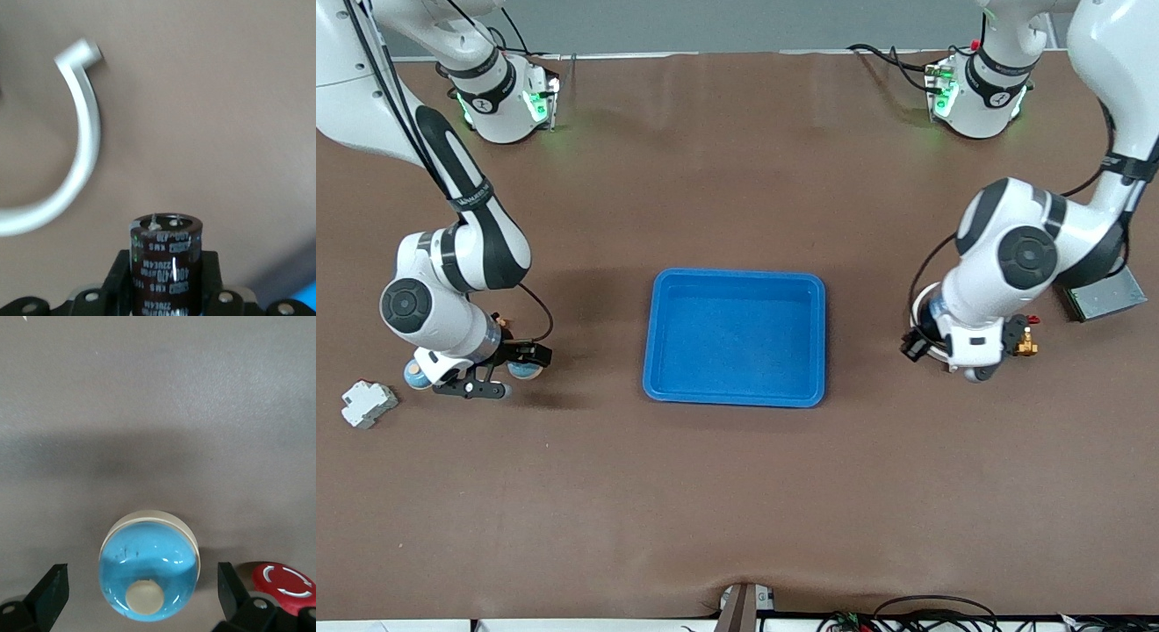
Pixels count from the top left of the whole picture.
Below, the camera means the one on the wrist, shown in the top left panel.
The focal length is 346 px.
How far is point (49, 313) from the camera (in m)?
0.114
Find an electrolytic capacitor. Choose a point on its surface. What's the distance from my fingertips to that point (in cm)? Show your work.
Where the fingertips would meet: at (167, 282), depth ≈ 16.4 cm
Electrolytic capacitor: at (164, 277), depth ≈ 12.9 cm
Forward = object depth − fingertip depth = 12.9 − 16.4 = -3.5 cm
Right of the fingertips ≈ 0.1 cm
Down from the fingertips ≈ -1.5 cm
Distance = √(forward² + right² + down²) = √((-3.5)² + 0.1² + (-1.5)²) = 3.8 cm
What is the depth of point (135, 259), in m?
0.134
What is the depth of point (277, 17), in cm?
24.9
